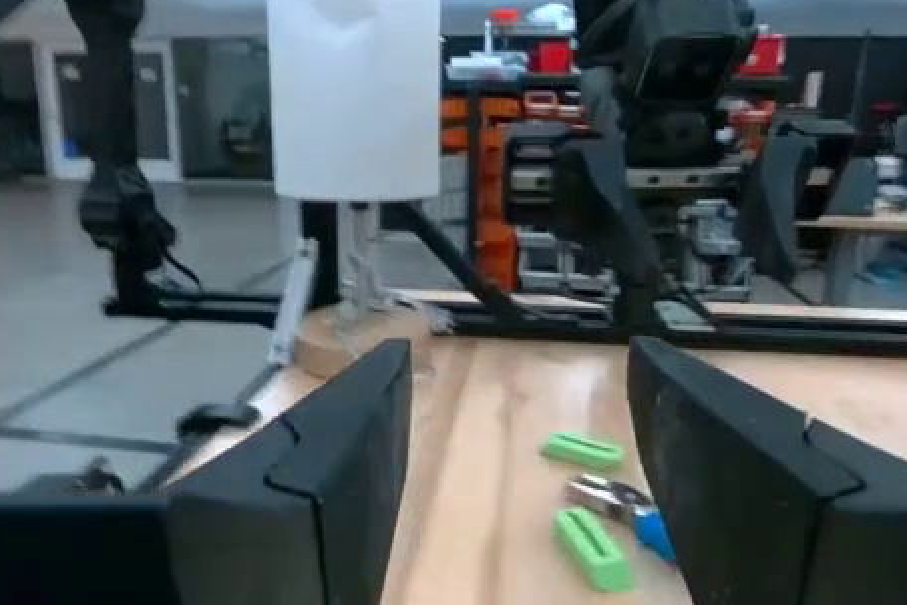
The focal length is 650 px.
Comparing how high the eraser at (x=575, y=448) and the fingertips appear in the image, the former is lower.
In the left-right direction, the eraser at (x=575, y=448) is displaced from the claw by 77 mm to the right.
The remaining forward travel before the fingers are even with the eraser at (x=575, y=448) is 294 mm.
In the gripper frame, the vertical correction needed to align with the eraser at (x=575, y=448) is 243 mm down.
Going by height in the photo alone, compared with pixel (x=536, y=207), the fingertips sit lower.
